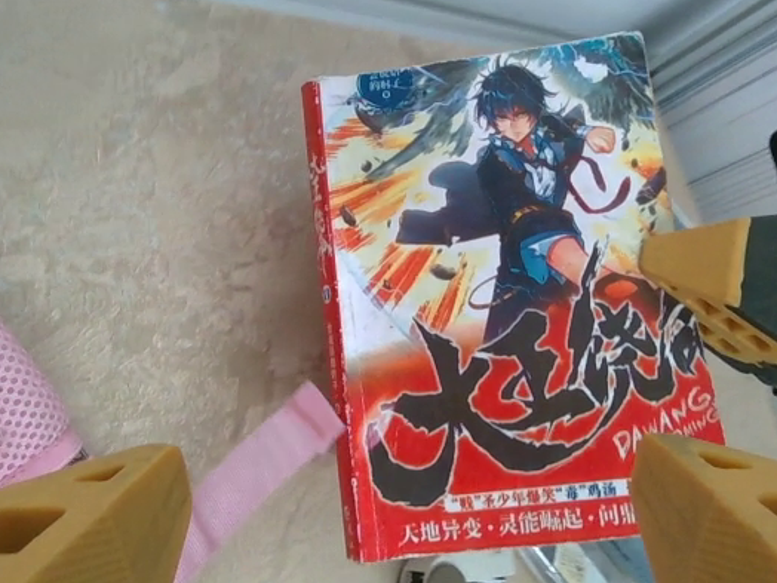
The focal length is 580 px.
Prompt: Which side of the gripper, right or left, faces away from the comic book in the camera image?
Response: left

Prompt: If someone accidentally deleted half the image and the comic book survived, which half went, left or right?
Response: left

